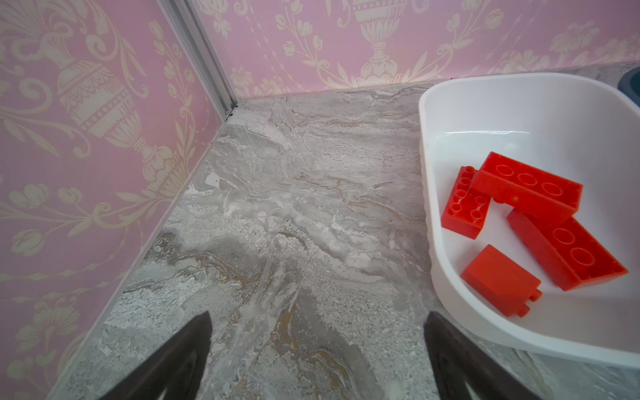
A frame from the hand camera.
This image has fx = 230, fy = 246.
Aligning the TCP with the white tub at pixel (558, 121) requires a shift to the right.
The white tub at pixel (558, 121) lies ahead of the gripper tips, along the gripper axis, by 0.180 m.
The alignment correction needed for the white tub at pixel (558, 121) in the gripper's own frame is 0.258 m right and 0.048 m up.
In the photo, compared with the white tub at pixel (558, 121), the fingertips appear lower.
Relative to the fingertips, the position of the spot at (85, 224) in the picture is higher.
